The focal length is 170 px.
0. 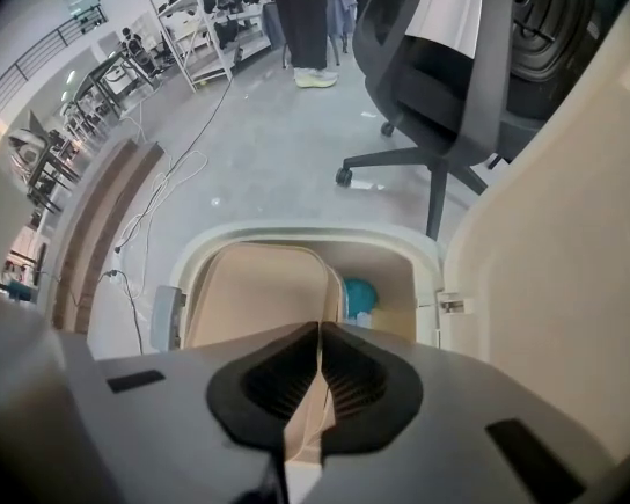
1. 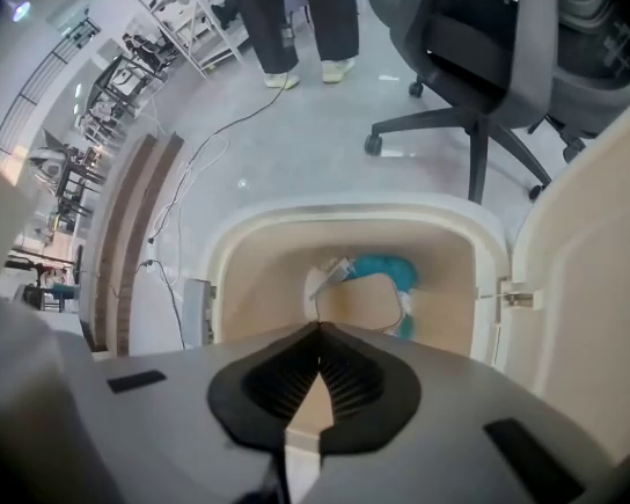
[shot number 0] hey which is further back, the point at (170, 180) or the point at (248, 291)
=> point at (170, 180)
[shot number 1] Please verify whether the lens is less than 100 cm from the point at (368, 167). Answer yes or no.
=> Yes
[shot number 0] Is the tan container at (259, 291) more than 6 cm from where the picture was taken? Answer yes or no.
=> Yes
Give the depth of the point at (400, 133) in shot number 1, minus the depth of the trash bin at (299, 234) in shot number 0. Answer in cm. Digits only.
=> 34.5
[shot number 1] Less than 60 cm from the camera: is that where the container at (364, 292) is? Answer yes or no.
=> Yes
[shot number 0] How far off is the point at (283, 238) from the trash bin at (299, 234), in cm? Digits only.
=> 1.5
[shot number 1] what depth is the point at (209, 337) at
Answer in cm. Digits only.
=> 14.3
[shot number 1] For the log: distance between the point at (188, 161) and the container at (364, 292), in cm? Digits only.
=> 121.8
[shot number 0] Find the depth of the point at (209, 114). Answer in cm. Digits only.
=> 100.7
